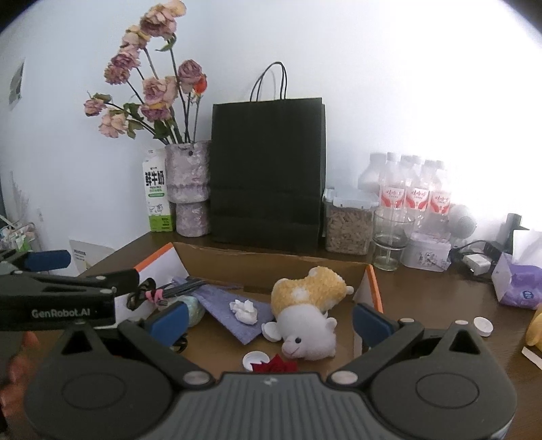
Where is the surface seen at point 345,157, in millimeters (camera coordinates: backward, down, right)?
(-563, -210, 179)

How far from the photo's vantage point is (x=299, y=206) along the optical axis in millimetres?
519

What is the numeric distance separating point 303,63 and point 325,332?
1.912 ft

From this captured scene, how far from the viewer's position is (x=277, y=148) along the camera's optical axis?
491 mm

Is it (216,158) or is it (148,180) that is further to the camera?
(148,180)

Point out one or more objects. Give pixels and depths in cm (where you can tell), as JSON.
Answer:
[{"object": "brown desk", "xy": [440, 305], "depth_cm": 35.5}, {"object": "crumpled tissue", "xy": [243, 310], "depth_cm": 32.3}, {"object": "red scrap", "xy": [278, 367]}, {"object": "cardboard box", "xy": [271, 262], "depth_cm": 38.6}, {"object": "white cap", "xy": [254, 359], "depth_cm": 26.8}, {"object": "plush toy", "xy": [307, 313], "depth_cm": 28.4}]

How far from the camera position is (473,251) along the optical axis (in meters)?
0.49

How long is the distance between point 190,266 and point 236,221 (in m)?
0.18

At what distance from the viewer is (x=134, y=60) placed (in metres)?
0.36

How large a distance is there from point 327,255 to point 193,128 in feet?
1.53

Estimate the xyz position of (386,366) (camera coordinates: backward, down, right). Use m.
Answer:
(-0.061, 0.035, 0.033)

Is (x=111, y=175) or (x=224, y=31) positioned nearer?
(x=224, y=31)

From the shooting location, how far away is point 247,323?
313 millimetres

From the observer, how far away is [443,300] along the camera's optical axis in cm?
36.5

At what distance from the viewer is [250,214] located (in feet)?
1.85

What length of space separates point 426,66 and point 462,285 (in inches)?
20.06

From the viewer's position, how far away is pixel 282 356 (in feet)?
0.92

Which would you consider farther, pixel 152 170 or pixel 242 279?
pixel 152 170
